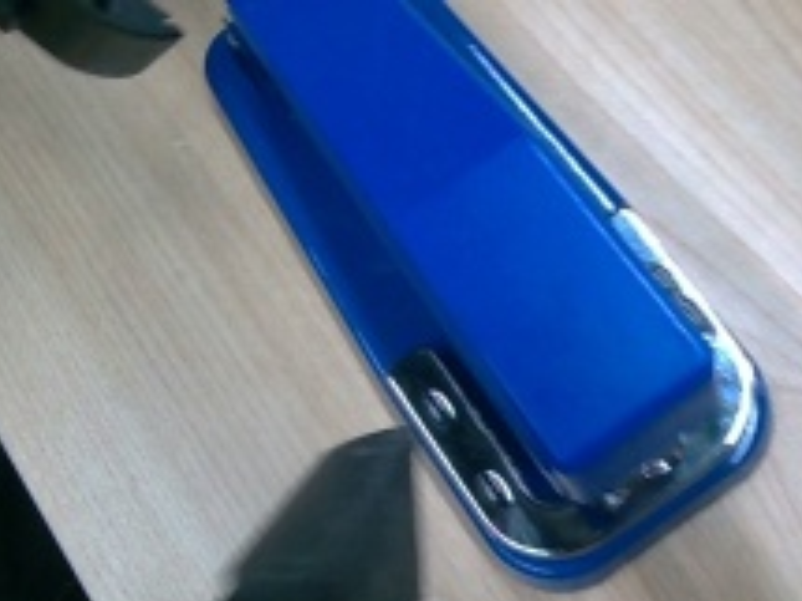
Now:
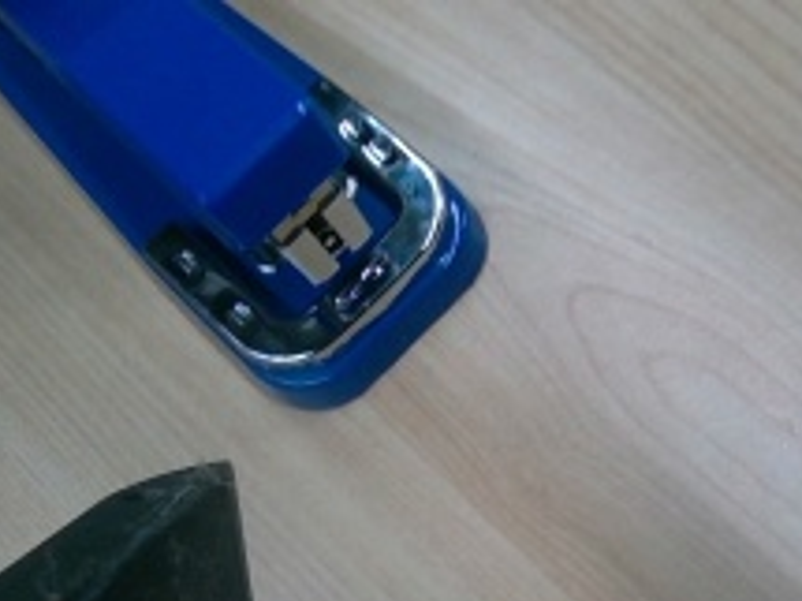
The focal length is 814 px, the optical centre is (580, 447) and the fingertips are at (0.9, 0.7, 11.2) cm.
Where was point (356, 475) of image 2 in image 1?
out of view
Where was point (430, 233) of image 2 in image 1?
[731, 434]
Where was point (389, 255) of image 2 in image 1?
[682, 454]
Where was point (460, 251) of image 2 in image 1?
[752, 450]
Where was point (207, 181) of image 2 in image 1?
[566, 435]
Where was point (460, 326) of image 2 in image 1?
[726, 524]
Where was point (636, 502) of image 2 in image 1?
out of view
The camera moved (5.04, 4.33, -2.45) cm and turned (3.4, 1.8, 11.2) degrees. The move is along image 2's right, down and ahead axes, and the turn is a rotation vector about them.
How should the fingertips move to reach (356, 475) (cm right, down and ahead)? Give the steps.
In image 1: out of view, so can't triangulate
Depth ≈ 16.7 cm
Right of the camera = (x - centre x) · depth / focal length = (356 - 580) · 16.7 / 814 = -4.6 cm
Down from the camera = (y - centre y) · depth / focal length = (475 - 447) · 16.7 / 814 = 0.6 cm
Offset = (right, down, depth) - fingertips = (-4.6, 0.6, 16.7) - (0.9, 0.7, 11.2) = (-5.5, -0.1, 5.5) cm
Between the fingers? no
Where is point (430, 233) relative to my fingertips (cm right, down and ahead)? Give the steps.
In image 1: (731, 434)
Lens distortion: small
Without the rotation = (731, 434) rotated by (-3.4, -1.8, -11.2) degrees = (704, 456)
Shift in x = 704 - 430 = 274 px
Pixels from centre = 704 - 580 = 124 px
Depth = (focal length · move right - pixels from centre · move ahead) / shift = (814 · 5.04 - 124 · (-2.45)) / 274 = (4102.56 - (-303.8)) / 274 = 4406.36 / 274 = 16.1 cm
Right of the camera = (x - centre x) · depth / focal length = (430 - 580) · 16.1 / 814 = -3.0 cm
Down from the camera = (y - centre y) · depth / focal length = (233 - 447) · 16.1 / 814 = -4.2 cm
Offset = (right, down, depth) - fingertips = (-3.0, -4.2, 16.1) - (0.9, 0.7, 11.2) = (-3.9, -4.9, 4.9) cm
Between the fingers? no
